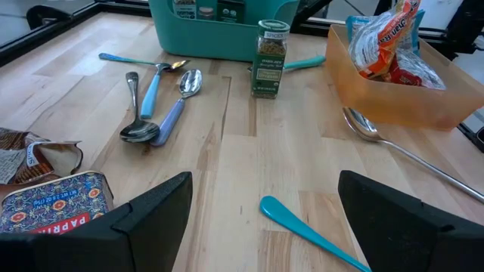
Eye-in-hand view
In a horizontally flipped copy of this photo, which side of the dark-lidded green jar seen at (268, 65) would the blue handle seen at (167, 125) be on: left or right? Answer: Right.
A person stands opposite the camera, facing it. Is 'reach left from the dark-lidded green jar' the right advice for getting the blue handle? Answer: No.
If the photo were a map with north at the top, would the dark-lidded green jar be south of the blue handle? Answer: No.
